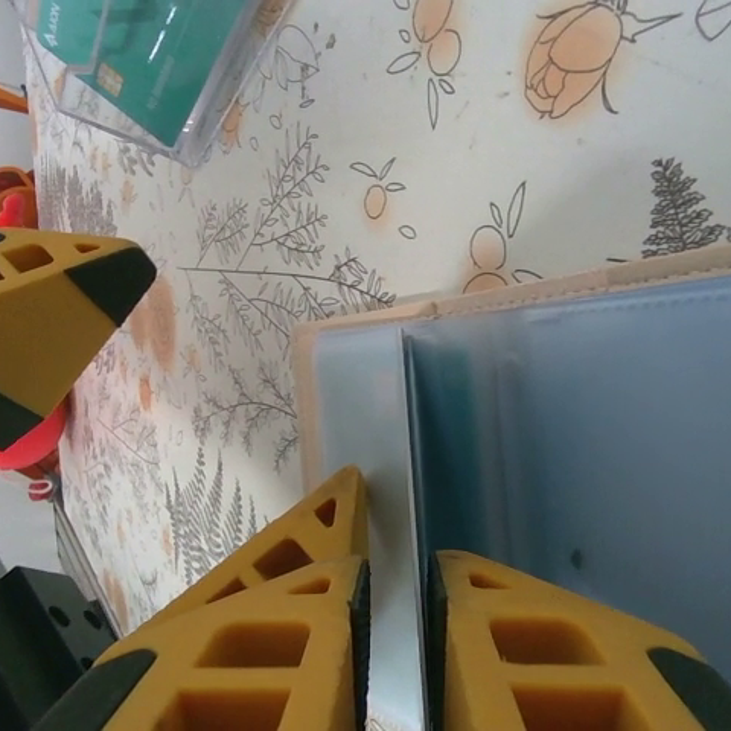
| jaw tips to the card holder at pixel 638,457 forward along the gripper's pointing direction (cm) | 0.6 |
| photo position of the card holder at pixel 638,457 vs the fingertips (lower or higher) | higher |
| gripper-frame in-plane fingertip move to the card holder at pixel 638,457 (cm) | 3.6 to the right; 1.9 up |
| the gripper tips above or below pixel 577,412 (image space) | below |
